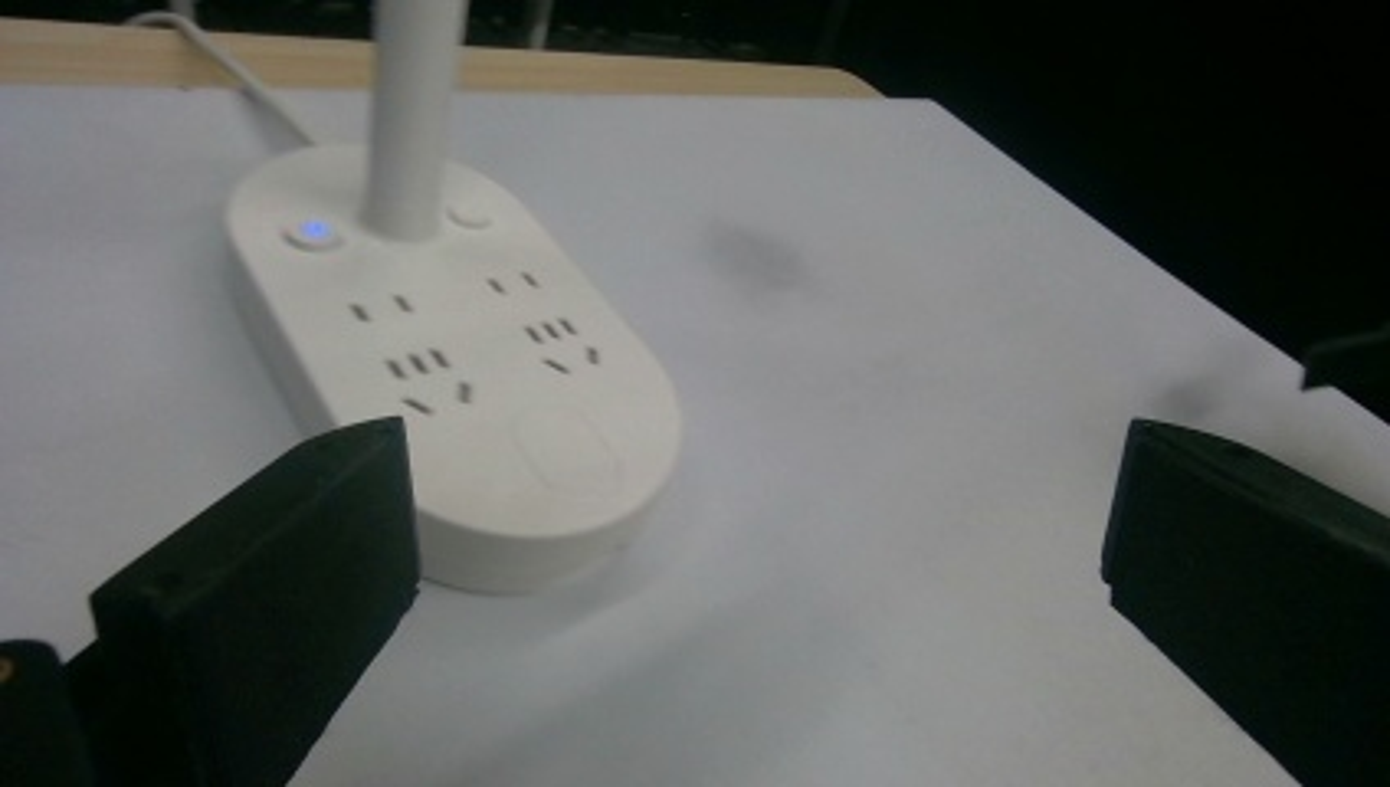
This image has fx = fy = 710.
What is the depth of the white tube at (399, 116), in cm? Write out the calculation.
Physical span ≈ 2.1 cm
Edges: (372, 113), (447, 122)
Span in the image = sqrt((447 - 372)^2 + (122 - 113)^2) = 76 px
Distance from the camera = focal length * physical span / span in the image = 710 * 2.1 / 76 = 19.6 cm
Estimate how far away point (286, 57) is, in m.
0.38
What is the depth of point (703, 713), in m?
0.19
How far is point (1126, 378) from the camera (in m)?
0.41
